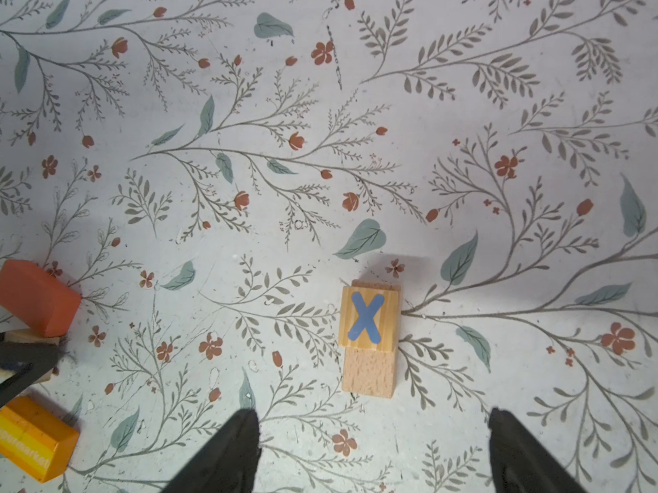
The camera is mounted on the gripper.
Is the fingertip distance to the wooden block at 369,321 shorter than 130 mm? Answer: Yes
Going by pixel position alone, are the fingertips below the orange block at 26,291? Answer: Yes.
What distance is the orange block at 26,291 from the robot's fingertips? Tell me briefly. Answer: 285 mm in a straight line.
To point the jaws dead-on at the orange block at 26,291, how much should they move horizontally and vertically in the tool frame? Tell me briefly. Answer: Shift 247 mm left and 46 mm down.
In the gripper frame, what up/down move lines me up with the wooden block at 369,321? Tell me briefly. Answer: Shift 23 mm down.
